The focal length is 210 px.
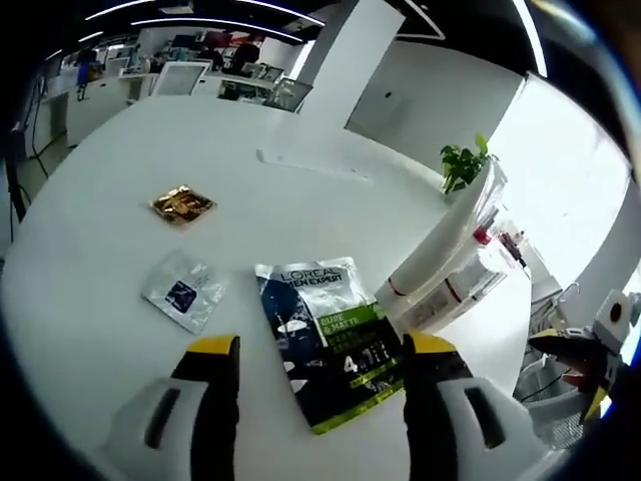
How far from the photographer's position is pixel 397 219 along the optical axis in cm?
40.9

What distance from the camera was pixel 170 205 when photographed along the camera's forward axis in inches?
7.74

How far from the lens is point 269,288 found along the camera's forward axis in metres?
0.18

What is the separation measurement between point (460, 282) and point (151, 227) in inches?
11.90

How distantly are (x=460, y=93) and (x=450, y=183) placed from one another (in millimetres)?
2239

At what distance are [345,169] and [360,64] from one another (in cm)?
262.1

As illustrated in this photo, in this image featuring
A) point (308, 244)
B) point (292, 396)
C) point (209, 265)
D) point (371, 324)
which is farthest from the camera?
point (308, 244)

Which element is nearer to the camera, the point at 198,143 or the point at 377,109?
the point at 198,143

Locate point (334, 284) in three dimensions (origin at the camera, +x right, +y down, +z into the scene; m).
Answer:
(0.010, 0.045, 0.215)

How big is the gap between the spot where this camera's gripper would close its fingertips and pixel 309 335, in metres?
0.05

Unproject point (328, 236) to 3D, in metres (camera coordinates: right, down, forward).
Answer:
(0.005, -0.005, 0.275)

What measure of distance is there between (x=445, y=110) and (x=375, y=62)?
1122 mm

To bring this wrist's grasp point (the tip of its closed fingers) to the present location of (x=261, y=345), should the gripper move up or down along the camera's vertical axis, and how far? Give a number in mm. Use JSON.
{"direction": "down", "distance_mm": 30}

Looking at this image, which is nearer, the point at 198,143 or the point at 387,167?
the point at 198,143

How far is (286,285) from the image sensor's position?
19.2 cm

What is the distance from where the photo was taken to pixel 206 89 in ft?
4.57

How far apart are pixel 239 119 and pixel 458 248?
0.61 metres

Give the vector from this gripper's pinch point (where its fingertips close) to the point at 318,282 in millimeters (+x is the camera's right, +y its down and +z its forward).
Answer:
(-3, -9, 85)

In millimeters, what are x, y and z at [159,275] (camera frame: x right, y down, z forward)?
(-143, 30, 141)

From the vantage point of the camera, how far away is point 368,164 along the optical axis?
62.3 centimetres

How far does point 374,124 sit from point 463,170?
2711 millimetres

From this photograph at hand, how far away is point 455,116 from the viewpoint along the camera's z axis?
1.93m

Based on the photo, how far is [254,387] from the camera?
0.388 feet

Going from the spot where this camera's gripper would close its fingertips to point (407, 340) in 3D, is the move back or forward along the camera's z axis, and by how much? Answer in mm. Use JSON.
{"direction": "back", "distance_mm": 26}

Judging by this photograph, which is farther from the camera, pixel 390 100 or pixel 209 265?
pixel 390 100

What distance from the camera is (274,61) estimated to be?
387.9 centimetres

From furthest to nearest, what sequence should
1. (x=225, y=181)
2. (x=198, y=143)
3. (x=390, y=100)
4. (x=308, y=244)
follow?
(x=390, y=100)
(x=198, y=143)
(x=225, y=181)
(x=308, y=244)
